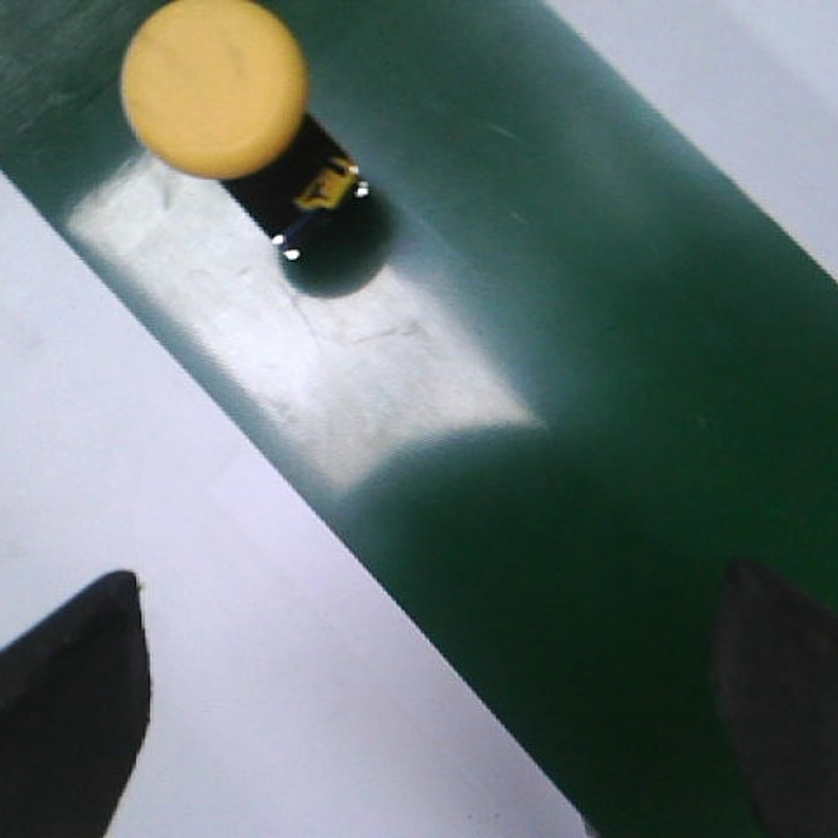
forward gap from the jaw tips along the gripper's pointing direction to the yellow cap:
4 centimeters
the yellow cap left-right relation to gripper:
left
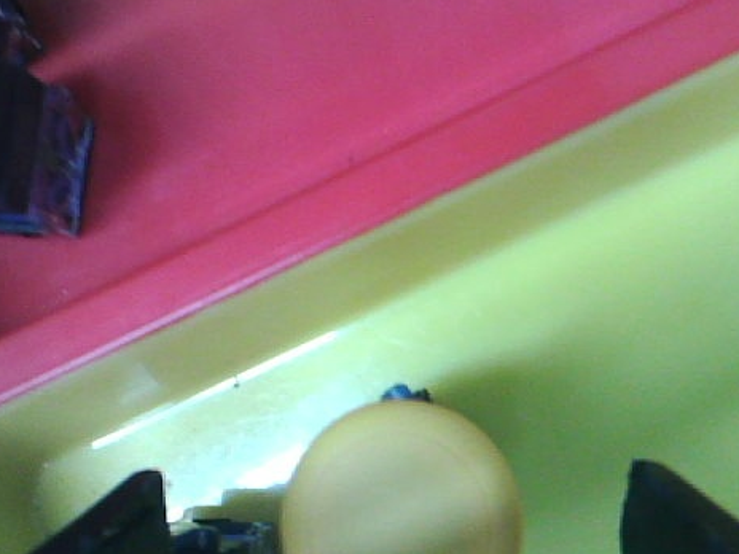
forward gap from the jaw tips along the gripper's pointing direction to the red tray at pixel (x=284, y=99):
12 centimeters
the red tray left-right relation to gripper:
left
